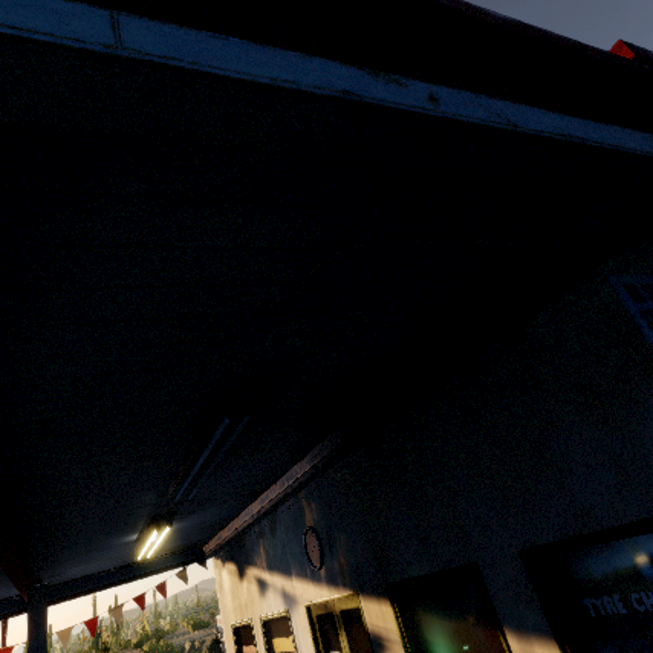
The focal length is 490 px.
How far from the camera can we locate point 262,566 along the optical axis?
9.68 meters

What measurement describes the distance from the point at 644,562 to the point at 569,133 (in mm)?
2808

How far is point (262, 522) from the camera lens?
9545 mm

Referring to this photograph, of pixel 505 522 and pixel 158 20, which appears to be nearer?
pixel 158 20

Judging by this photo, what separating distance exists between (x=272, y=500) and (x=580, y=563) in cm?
548

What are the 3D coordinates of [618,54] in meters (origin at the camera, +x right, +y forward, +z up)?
(1.82, 2.85, 1.71)

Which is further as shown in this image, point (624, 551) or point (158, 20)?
point (624, 551)

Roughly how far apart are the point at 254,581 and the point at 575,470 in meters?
8.31

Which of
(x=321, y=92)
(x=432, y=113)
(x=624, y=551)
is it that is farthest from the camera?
(x=624, y=551)

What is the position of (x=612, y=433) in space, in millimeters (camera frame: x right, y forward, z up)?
(1891, 3251, -688)

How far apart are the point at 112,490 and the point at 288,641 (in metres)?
4.99

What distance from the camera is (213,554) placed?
12342mm

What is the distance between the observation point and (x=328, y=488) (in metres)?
7.03

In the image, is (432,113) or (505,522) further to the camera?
(505,522)

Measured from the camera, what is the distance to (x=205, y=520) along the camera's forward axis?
9550 millimetres

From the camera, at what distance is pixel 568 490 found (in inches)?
142

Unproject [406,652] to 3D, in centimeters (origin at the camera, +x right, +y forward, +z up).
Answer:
(86, 556, -344)

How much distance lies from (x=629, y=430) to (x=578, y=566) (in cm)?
117

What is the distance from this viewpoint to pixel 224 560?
12.1m

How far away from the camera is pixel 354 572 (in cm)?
652

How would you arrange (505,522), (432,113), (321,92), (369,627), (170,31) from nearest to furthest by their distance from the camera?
(170,31) → (321,92) → (432,113) → (505,522) → (369,627)

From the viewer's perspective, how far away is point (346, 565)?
6.70m

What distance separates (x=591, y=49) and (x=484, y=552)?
395 centimetres
